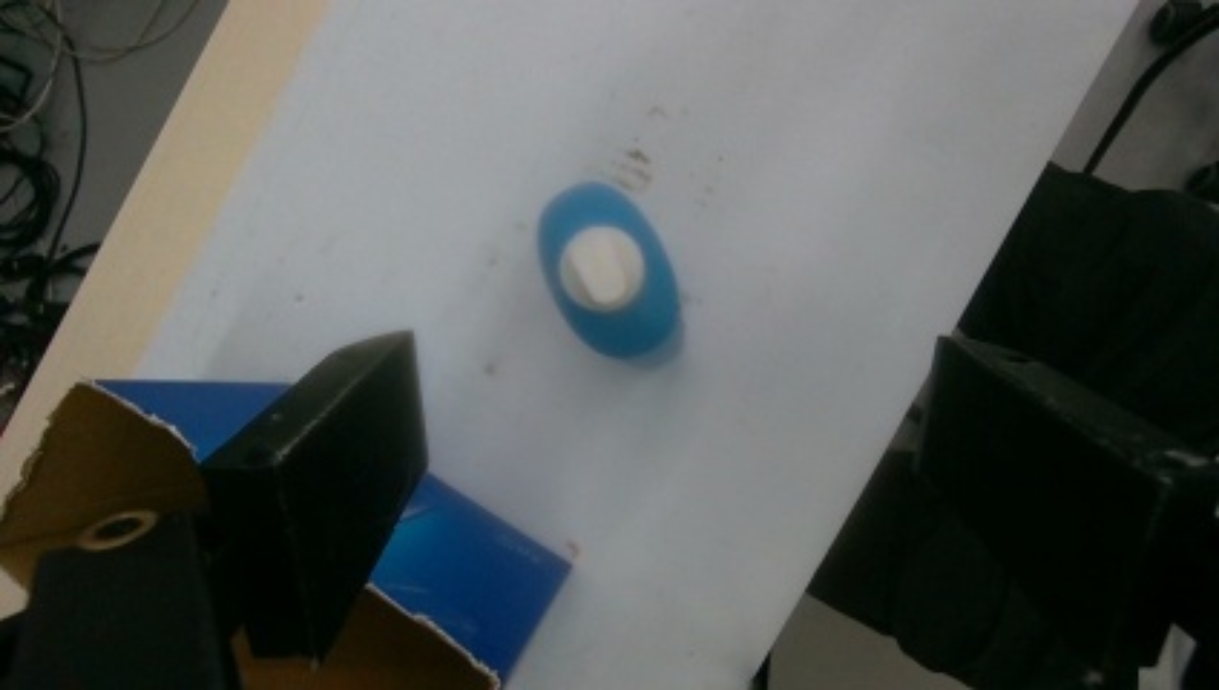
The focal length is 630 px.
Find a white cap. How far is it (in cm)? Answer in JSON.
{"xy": [599, 268], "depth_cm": 23.3}
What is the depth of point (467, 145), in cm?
44.9
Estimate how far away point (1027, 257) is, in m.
0.500
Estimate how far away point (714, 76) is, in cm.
43.0
